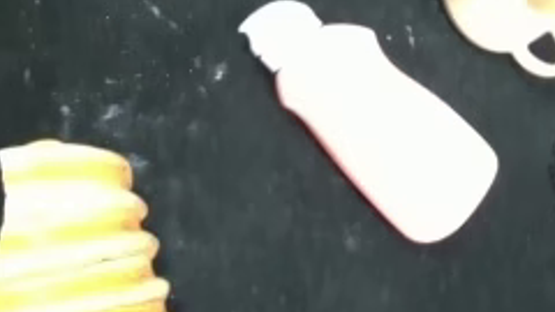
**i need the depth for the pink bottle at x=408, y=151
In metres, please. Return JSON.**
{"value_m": 0.29}

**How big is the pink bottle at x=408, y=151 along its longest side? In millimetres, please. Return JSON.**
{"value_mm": 116}

